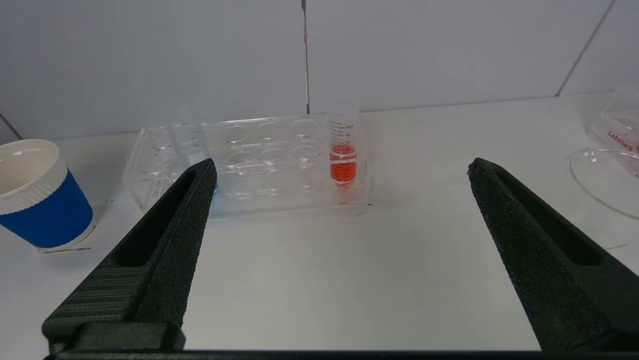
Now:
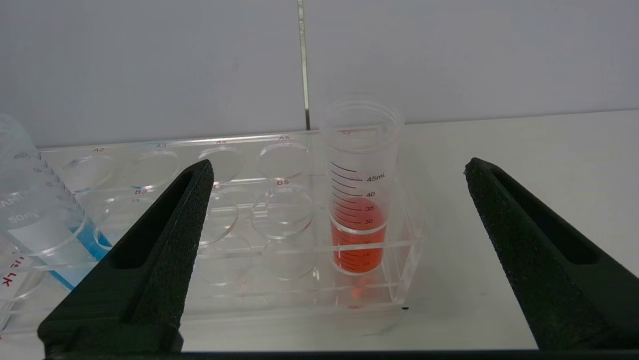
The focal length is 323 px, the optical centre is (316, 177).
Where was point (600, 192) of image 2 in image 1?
[482, 146]
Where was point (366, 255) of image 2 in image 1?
[347, 170]
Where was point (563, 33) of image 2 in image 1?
[459, 53]
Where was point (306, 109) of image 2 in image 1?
[307, 103]
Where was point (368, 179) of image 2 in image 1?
[346, 127]
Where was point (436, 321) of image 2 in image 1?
[384, 209]
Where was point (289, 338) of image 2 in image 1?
[309, 219]
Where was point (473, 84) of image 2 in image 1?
[410, 83]
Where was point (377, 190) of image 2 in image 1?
[350, 133]
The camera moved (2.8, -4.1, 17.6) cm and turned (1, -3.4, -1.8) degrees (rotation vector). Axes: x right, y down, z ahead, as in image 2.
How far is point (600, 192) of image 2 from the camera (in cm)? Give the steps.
In image 1: (482, 146)
Lens distortion: small
Corrected for the turn = (482, 146) rotated by (-1, 3.4, 1.8) degrees = (508, 156)
Shift in x = 508 - 600 = -92 px
Pixels from centre = 508 - 316 = 192 px
Depth = (focal length · move right - pixels from centre · move ahead) / shift = (323 · 2.8 - 192 · 17.6) / (-92) = (904.4 - 3379.2) / (-92) = -2474.8 / (-92) = 26.9 cm
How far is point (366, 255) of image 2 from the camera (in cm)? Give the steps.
In image 1: (347, 170)
Lens distortion: small
Corrected for the turn = (347, 170) rotated by (-1, 3.4, 1.8) degrees = (367, 177)
Shift in y = 177 - 255 = -78 px
Pixels from centre = 177 - 177 = 0 px
Depth = (focal length · move down - pixels from centre · move ahead) / shift = (323 · (-4.1) - 0 · 17.6) / (-78) = (-1324.3 - 0) / (-78) = -1324.3 / (-78) = 17.0 cm
